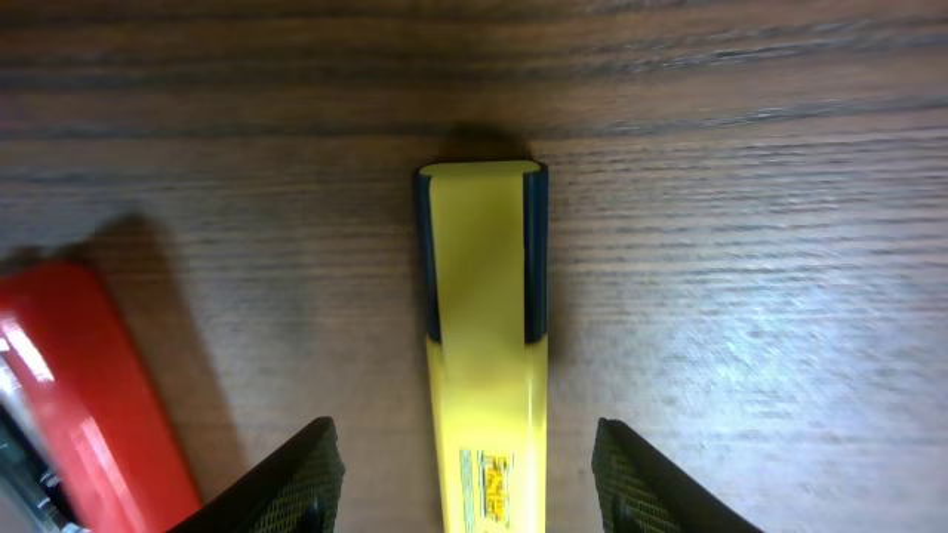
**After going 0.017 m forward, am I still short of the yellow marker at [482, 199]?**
No

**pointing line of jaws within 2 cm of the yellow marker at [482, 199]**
No

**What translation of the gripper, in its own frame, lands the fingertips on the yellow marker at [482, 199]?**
0.002 m to the right, 0.047 m up and 0.007 m forward

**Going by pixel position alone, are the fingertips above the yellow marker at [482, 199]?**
No

